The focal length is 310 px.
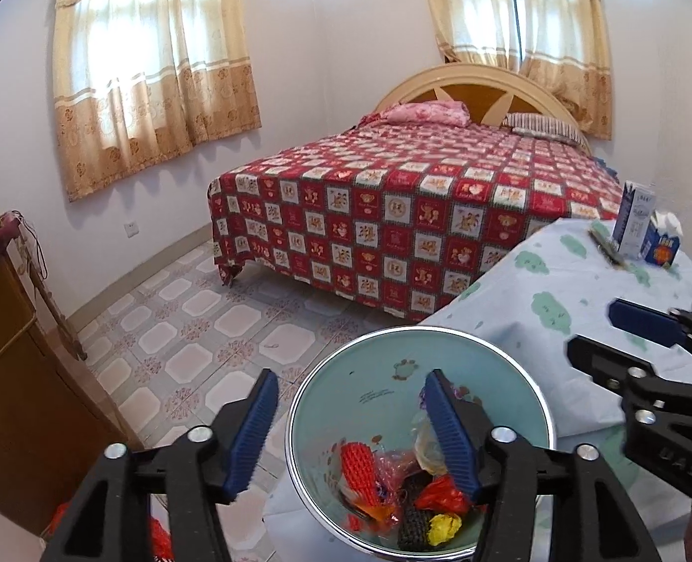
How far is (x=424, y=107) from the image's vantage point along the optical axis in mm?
2000

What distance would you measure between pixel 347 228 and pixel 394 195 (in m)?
0.206

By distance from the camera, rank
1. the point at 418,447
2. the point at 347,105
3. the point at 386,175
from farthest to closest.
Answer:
the point at 347,105 > the point at 386,175 > the point at 418,447

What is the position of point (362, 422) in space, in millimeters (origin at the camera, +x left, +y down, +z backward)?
(-19, 168, -340)

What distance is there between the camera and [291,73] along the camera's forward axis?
7.456 ft

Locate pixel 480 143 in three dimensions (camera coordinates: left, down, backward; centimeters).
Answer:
(-65.7, -68.9, -130.4)

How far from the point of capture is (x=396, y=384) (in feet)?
1.099

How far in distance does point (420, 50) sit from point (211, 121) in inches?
71.99

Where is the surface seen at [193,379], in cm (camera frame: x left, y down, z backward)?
(57.9, 36.3, -102.0)

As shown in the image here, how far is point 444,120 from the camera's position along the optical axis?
192.0cm

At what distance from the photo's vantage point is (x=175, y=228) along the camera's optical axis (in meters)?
1.868

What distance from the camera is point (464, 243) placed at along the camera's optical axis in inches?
29.40

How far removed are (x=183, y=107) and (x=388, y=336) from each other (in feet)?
6.743

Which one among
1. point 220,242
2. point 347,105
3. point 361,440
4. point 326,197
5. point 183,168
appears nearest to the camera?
point 361,440

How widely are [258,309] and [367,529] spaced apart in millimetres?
1179

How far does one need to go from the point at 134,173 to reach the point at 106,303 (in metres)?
0.820

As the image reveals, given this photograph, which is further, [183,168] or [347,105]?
[347,105]

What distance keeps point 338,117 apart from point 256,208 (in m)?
2.186

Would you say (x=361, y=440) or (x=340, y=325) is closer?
(x=361, y=440)

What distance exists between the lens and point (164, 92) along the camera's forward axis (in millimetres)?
1401

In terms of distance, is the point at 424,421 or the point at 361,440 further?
the point at 361,440

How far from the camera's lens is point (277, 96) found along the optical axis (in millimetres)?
2246

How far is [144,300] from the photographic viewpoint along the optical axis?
1.515 m
